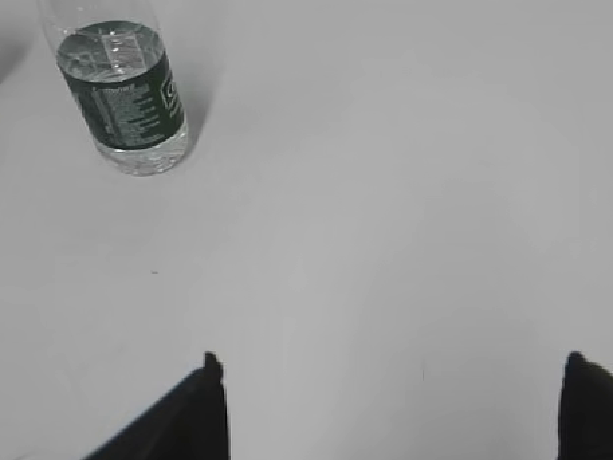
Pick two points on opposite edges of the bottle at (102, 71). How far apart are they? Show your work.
True size ≈ 6.0 cm
Edge pixels: (68, 85), (164, 48)
Apparent size = √((164 - 68)² + (85 - 48)²) = 103 px
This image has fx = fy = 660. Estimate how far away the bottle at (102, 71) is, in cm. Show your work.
Distance = focal length · true size / apparent size = 660 · 6.0 / 103 = 38.4 cm
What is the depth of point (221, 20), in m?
0.540
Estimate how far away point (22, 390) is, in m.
0.357
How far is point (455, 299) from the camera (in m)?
0.404
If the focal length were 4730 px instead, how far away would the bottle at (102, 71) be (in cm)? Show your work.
Distance = focal length · true size / apparent size = 4730 · 6.0 / 103 = 275.5 cm
